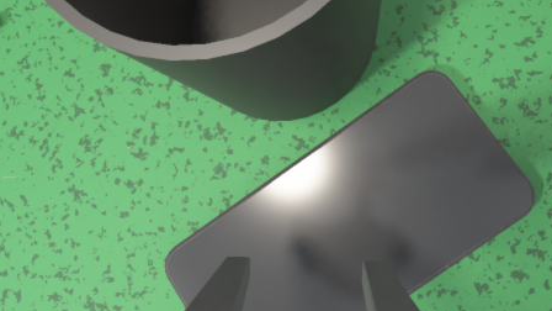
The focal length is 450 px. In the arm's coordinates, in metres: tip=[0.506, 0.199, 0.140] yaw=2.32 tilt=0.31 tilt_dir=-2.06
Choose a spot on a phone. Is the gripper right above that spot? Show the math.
Phone: pixel (349, 210)
Spot straight below the gripper: (321, 238)
Offset right in the image ≈ 0.011 m
Offset up in the image ≈ 0.012 m
Image right, in the arm's axes = (cos(yaw), sin(yaw)) = (cos(2.32), sin(2.32)) = (-0.681, 0.732)
Image up, in the arm's axes = (-sin(yaw), cos(yaw)) = (-0.732, -0.681)
Move = offset right × image right + offset up × image up = 0.011 × (-0.681, 0.732) + 0.012 × (-0.732, -0.681) = (-0.016, 0.000) m
New position = tip + move = (0.506, 0.199) + (-0.016, 0.000) = (0.490, 0.199) m
Distance to move = √((-0.016)² + 0.000²) = 0.016 m
Lined up (within 0.02 m)? 0.016 < 0.02, so yes
